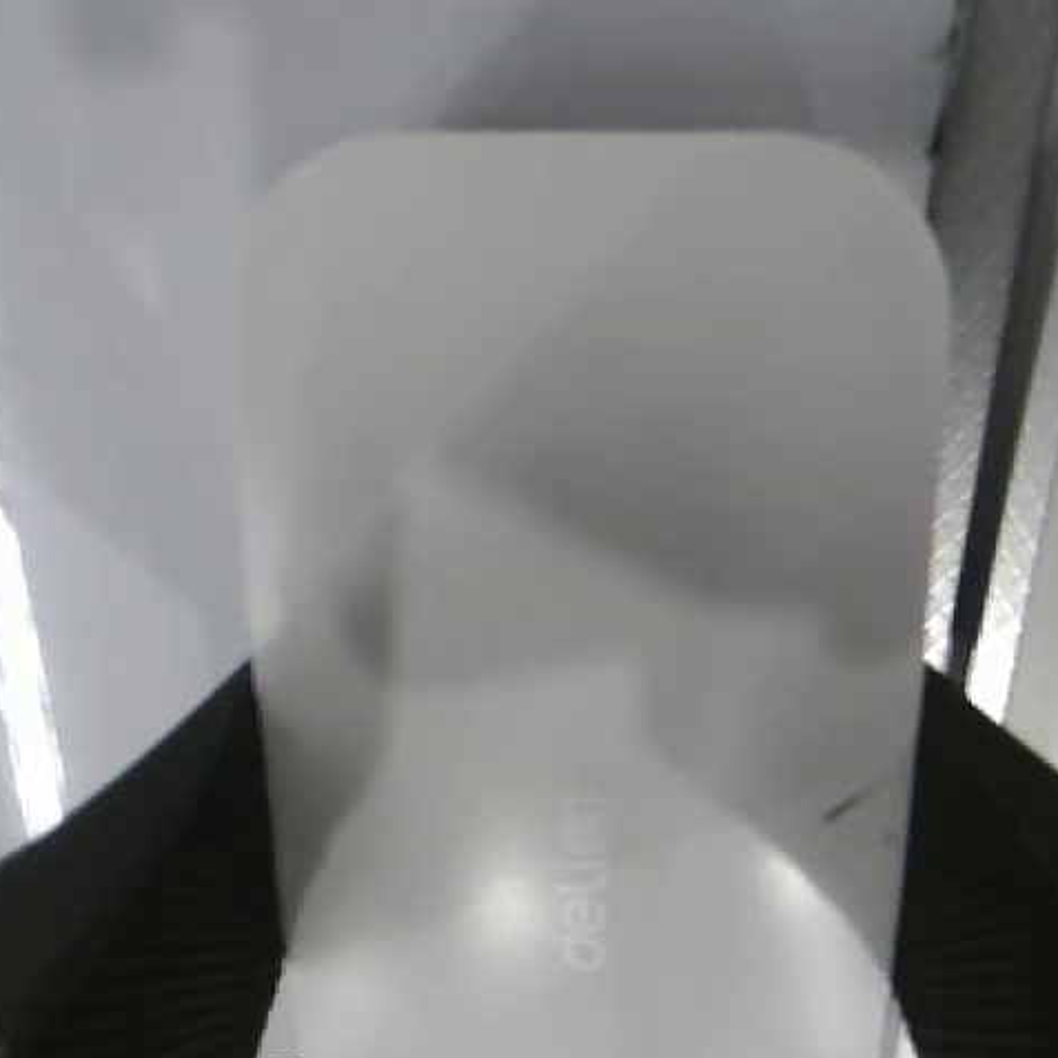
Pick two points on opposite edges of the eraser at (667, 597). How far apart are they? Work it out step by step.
Actual span ~ 5.6 cm
Edge pixels: (249, 597), (923, 597)
Span in pixels = 923 - 249 = 674 px
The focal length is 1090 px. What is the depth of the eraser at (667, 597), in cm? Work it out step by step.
Depth = focal length * actual span / span in pixels = 1090 * 5.6 / 674 = 9.1 cm
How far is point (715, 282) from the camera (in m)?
0.080
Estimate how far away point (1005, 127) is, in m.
0.107
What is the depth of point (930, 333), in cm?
8.1
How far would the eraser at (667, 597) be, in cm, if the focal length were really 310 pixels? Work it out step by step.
Depth = focal length * actual span / span in pixels = 310 * 5.6 / 674 = 2.6 cm
